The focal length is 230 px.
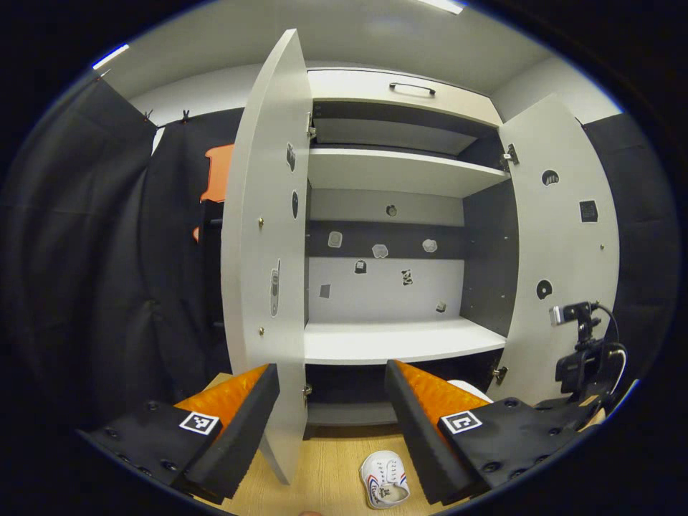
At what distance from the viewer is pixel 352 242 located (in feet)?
1.92

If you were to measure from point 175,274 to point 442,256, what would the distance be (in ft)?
3.02

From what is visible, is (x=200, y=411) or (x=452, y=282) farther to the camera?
(x=452, y=282)

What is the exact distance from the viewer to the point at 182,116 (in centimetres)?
71.3

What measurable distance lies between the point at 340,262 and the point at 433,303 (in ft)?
0.99

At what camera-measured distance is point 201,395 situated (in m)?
0.08

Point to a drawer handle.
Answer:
[411, 88]

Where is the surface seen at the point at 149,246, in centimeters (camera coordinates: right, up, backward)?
(-74.6, 5.6, -64.6)

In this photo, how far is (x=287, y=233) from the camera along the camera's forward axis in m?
0.24

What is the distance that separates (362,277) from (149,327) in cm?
84.2

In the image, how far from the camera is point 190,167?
2.264ft

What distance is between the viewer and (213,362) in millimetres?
737

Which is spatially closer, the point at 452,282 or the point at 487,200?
the point at 487,200

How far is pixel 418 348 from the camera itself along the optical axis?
1.334 feet

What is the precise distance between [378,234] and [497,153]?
0.41 m

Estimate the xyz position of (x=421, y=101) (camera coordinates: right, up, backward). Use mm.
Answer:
(184, 405, -384)

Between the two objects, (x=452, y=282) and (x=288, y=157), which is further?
(x=452, y=282)

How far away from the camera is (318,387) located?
0.52 m
